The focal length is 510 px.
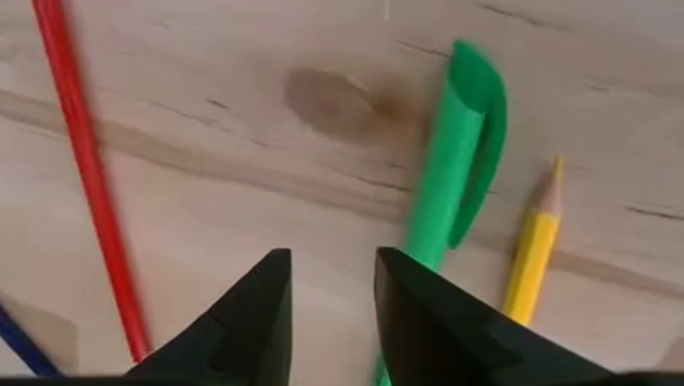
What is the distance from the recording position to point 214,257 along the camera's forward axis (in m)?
0.167

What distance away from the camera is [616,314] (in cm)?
14.5

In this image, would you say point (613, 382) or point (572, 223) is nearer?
point (613, 382)

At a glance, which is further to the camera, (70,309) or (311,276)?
(70,309)

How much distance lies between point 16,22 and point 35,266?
94mm

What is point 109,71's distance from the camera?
0.479 feet

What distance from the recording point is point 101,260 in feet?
0.589

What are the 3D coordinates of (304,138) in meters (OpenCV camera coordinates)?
(-0.011, -0.015, 0.142)

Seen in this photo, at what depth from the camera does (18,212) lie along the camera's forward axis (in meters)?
0.179

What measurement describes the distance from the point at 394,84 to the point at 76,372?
18.3 centimetres

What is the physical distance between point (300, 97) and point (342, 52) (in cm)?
1.6

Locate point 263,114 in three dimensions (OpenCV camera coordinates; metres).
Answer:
(-0.022, -0.022, 0.141)

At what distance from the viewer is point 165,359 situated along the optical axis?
0.060 m

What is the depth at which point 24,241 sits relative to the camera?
0.605 feet

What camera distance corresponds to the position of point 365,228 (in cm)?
15.0

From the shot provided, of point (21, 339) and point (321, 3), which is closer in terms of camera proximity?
point (321, 3)

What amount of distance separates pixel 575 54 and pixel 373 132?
50 mm
